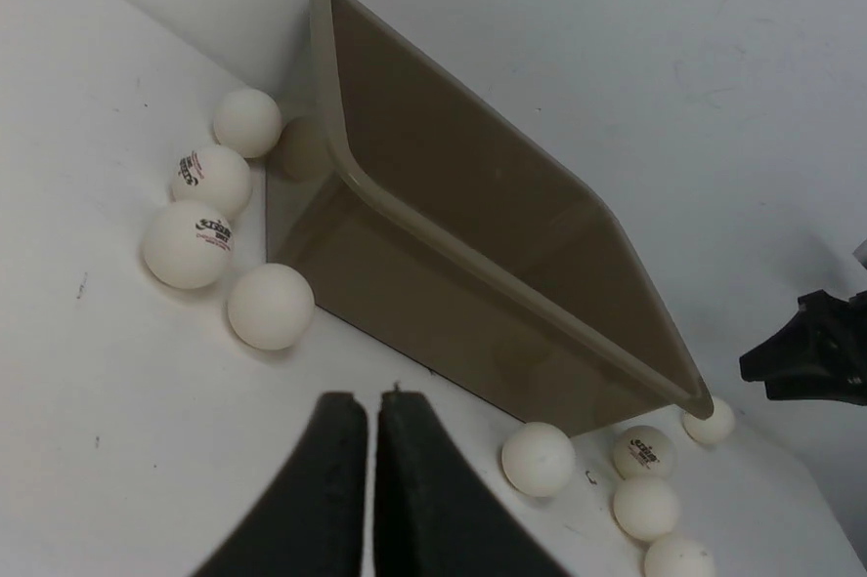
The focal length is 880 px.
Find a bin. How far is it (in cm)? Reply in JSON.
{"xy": [455, 246], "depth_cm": 42.6}
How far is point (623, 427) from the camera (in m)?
0.686
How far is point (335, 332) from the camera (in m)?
0.481
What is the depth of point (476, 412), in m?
0.536
